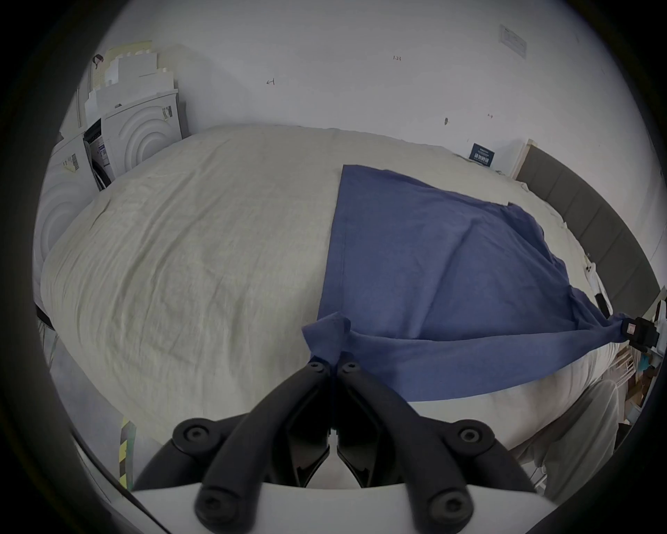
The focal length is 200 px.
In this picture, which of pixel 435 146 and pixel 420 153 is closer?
pixel 420 153

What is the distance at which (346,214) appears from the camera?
0.977 ft

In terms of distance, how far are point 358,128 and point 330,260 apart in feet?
3.330

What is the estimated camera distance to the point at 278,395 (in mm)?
66

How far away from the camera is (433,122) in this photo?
31.84 inches

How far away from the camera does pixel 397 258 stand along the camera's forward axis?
0.816 feet

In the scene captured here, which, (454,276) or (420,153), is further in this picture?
(420,153)

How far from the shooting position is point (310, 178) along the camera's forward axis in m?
0.368

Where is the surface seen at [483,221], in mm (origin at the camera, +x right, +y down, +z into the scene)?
(337, -103, 356)

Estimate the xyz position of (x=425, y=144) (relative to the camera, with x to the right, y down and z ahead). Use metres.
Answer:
(0.481, -0.648, 0.837)

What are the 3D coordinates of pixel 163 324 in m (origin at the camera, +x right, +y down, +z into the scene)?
(-0.184, 0.061, 0.154)

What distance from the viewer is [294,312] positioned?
0.187 m

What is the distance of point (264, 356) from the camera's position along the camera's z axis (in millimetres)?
155

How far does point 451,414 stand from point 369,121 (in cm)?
118.7

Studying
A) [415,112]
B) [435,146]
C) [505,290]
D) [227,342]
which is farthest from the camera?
[435,146]

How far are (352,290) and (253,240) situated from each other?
5.65 inches

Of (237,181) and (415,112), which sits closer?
(237,181)

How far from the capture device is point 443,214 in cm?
34.2

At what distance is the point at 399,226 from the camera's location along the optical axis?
295mm

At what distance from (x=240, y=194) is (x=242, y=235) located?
0.389 feet

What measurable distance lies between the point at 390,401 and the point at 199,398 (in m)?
0.162

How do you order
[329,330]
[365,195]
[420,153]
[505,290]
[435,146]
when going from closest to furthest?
[329,330]
[505,290]
[365,195]
[420,153]
[435,146]

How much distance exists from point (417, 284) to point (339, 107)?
1.059 meters
